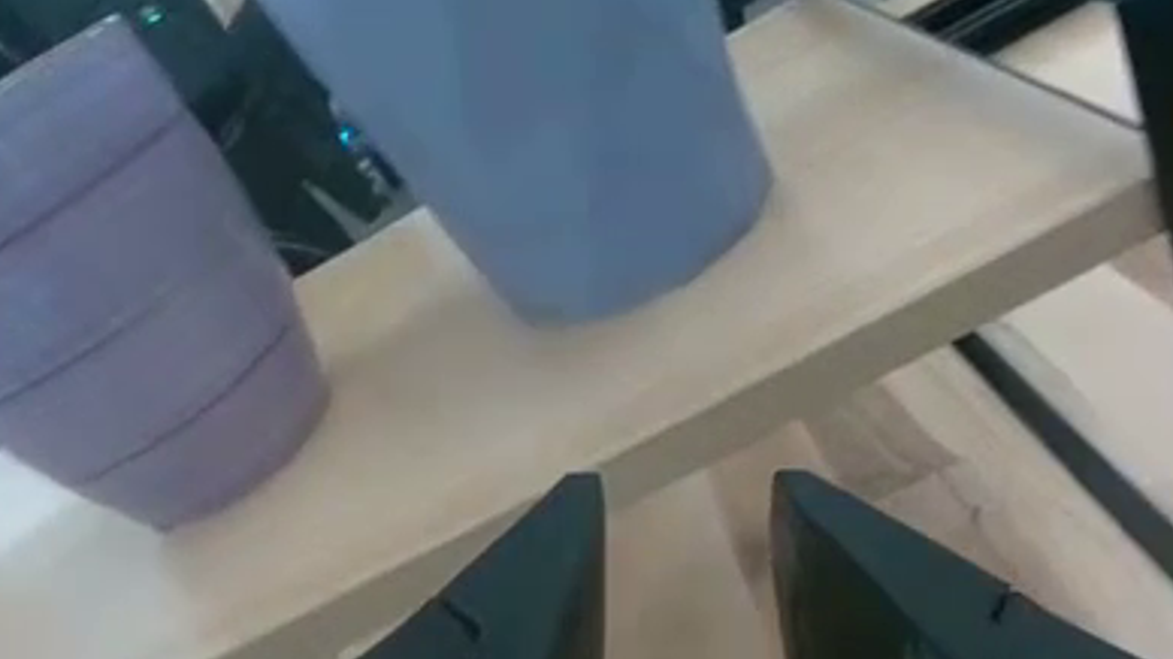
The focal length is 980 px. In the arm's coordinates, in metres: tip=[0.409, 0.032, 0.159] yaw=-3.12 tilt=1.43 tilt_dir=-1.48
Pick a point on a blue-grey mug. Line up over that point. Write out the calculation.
Blue-grey mug: at (530, 61)
Spot straight below the gripper: below the picture
Gap right in the picture: about -0.009 m
Gap up in the picture: about 0.101 m
Picture right, in the arm's axes = (cos(yaw), sin(yaw)) = (cos(-3.12), sin(-3.12)) = (-1.000, -0.022)
Picture up, in the arm's axes = (-sin(yaw), cos(yaw)) = (0.022, -1.000)
Move = gap right * picture right + gap up * picture up = -0.009 * (-1.000, -0.022) + 0.101 * (0.022, -1.000) = (0.011, -0.101) m
New position = tip + move = (0.409, 0.032) + (0.011, -0.101) = (0.420, -0.069) m
Length of the move = sqrt(0.011^2 + (-0.101)^2) = 0.102 m
Lined up to begin with (within 0.02 m)? 0.102 >= 0.02, so no
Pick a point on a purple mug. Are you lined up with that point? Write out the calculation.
Purple mug: at (80, 273)
Spot straight below the gripper: below the picture
Gap right in the picture: about -0.111 m
Gap up in the picture: about 0.095 m
Picture right, in the arm's axes = (cos(yaw), sin(yaw)) = (cos(-3.12), sin(-3.12)) = (-1.000, -0.022)
Picture up, in the arm's axes = (-sin(yaw), cos(yaw)) = (0.022, -1.000)
Move = gap right * picture right + gap up * picture up = -0.111 * (-1.000, -0.022) + 0.095 * (0.022, -1.000) = (0.113, -0.093) m
New position = tip + move = (0.409, 0.032) + (0.113, -0.093) = (0.522, -0.061) m
Length of the move = sqrt(0.113^2 + (-0.093)^2) = 0.146 m
Lined up (within 0.02 m)? 0.146 >= 0.02, so no
